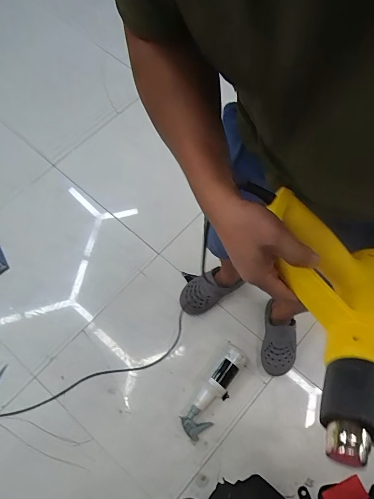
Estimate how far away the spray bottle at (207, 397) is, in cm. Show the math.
Edges: (241, 352), (186, 435)
Real span: about 32.2 cm
Apparent span = sqrt((241 - 186)^2 + (435 - 352)^2) = 100 px
Focal length: about 340 px
Depth = focal length * real span / apparent span = 340 * 32.2 / 100 = 109.5 cm
